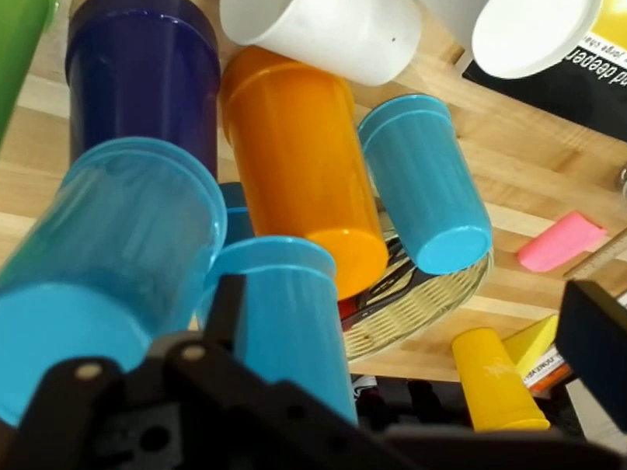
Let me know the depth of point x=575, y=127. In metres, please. 0.474 metres
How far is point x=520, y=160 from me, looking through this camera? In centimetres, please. 49.3 centimetres
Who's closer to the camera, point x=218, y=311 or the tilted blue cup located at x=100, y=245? point x=218, y=311
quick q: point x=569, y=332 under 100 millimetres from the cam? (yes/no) no
